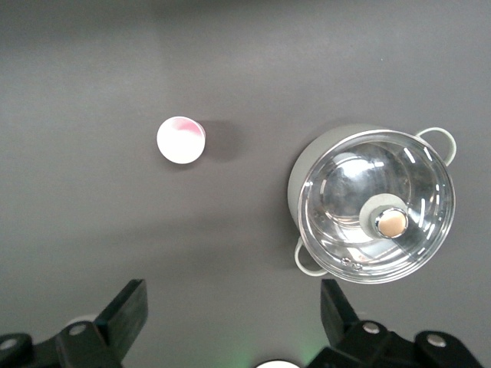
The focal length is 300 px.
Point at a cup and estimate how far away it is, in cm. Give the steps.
Position in the image: (181, 139)
Edges: (156, 140), (205, 140)
Apparent size = 205 - 156 = 49 px
Actual size ≈ 8.2 cm
Depth = focal length × actual size / apparent size = 300 × 8.2 / 49 = 50.2 cm
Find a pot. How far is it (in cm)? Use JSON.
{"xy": [376, 202], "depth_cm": 41.8}
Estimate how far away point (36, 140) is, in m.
0.567
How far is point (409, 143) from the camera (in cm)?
45.6
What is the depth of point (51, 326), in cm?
66.1
